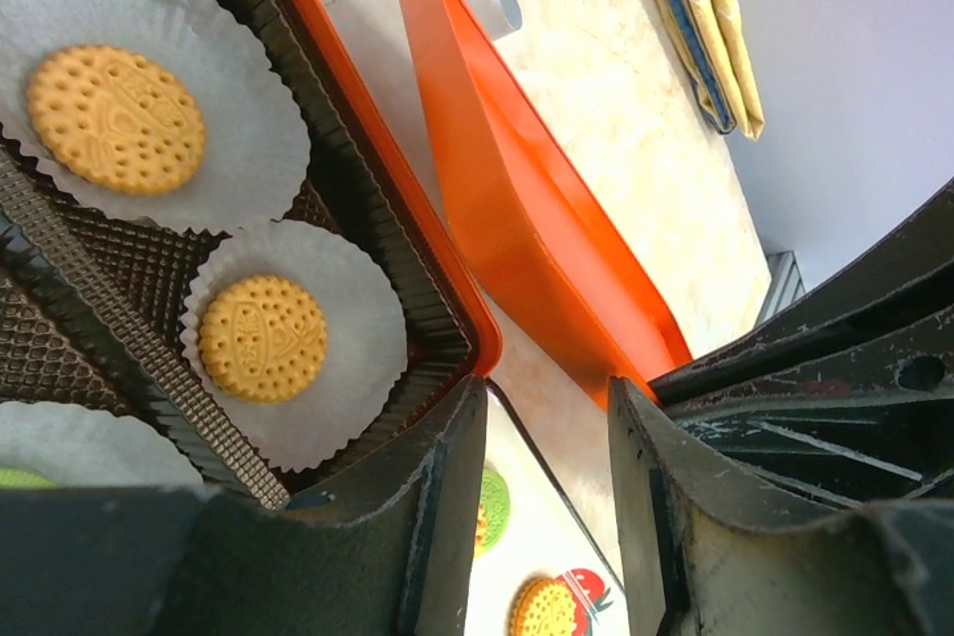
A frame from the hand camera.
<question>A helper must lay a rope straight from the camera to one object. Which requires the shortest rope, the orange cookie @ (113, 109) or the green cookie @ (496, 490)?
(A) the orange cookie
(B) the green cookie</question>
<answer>(A)</answer>
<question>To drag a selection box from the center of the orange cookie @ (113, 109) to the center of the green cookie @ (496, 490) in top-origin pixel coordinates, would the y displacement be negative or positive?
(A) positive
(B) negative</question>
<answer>(A)</answer>
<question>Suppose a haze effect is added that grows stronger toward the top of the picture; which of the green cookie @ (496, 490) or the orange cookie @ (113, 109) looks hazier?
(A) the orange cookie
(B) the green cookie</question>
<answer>(A)</answer>
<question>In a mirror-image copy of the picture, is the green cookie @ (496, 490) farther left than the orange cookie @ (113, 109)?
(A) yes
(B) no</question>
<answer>(A)</answer>
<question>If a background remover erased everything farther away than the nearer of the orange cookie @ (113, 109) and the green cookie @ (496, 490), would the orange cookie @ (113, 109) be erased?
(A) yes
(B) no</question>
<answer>(B)</answer>
